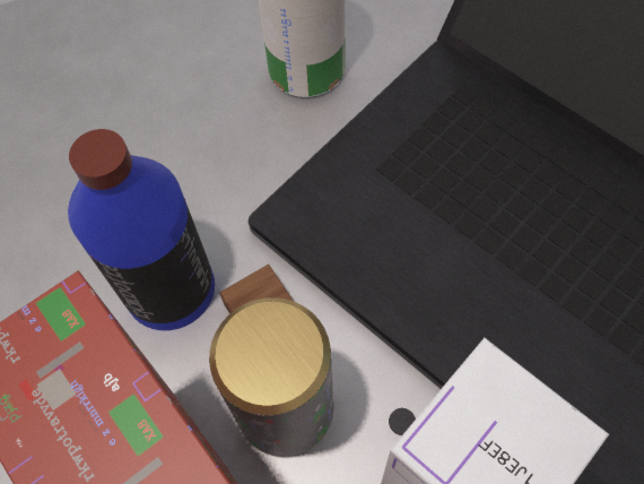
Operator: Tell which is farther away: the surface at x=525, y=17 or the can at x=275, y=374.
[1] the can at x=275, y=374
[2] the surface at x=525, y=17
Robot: 2
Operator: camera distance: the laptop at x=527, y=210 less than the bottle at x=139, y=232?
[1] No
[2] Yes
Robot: 1
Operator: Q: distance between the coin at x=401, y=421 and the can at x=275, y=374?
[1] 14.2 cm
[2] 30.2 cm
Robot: 1
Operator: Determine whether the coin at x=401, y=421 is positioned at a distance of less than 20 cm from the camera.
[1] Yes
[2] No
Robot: 2
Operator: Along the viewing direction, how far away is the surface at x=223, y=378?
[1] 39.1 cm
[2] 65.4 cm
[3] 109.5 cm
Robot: 1
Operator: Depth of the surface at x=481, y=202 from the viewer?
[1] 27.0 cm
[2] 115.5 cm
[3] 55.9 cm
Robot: 3
